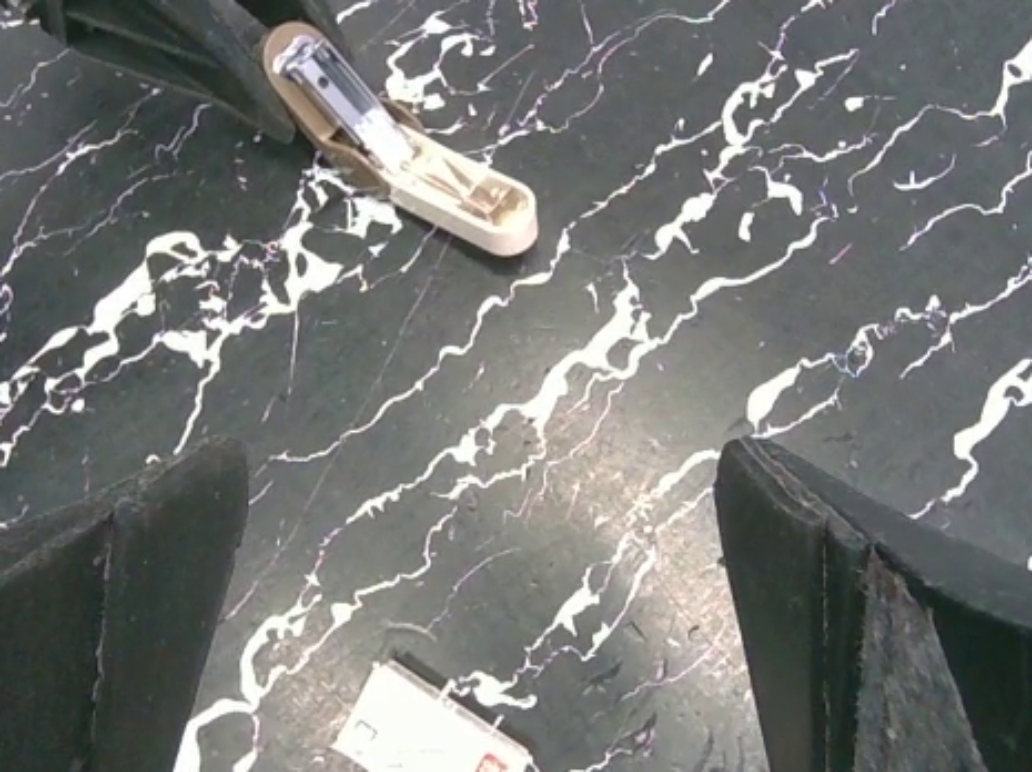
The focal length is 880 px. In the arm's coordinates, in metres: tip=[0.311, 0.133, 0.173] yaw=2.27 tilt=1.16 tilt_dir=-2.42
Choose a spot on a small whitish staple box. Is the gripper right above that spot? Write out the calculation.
Small whitish staple box: pixel (433, 753)
Going straight down, the gripper lands at: (513, 531)
Gap right in the picture ≈ -0.024 m
Gap up in the picture ≈ -0.069 m
Picture right, in the arm's axes = (cos(yaw), sin(yaw)) = (cos(2.27), sin(2.27)) = (-0.644, 0.765)
Picture up, in the arm's axes = (-sin(yaw), cos(yaw)) = (-0.765, -0.644)
Move = gap right × picture right + gap up × picture up = -0.024 × (-0.644, 0.765) + (-0.069) × (-0.765, -0.644) = (0.068, 0.026) m
New position = tip + move = (0.311, 0.133) + (0.068, 0.026) = (0.379, 0.159) m
Length of the move = √(0.068² + 0.026²) = 0.073 m
Lined up (within 0.02 m)? 0.073 ≥ 0.02, so no
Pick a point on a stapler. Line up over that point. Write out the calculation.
Stapler: pixel (413, 158)
Going straight down, the gripper lands at: (513, 531)
Gap right in the picture ≈ -0.035 m
Gap up in the picture ≈ 0.130 m
Picture right, in the arm's axes = (cos(yaw), sin(yaw)) = (cos(2.27), sin(2.27)) = (-0.644, 0.765)
Picture up, in the arm's axes = (-sin(yaw), cos(yaw)) = (-0.765, -0.644)
Move = gap right × picture right + gap up × picture up = -0.035 × (-0.644, 0.765) + 0.130 × (-0.765, -0.644) = (-0.077, -0.110) m
New position = tip + move = (0.311, 0.133) + (-0.077, -0.110) = (0.234, 0.023) m
Length of the move = √((-0.077)² + (-0.110)²) = 0.134 m
Lined up already (within 0.02 m)? 0.134 ≥ 0.02, so no
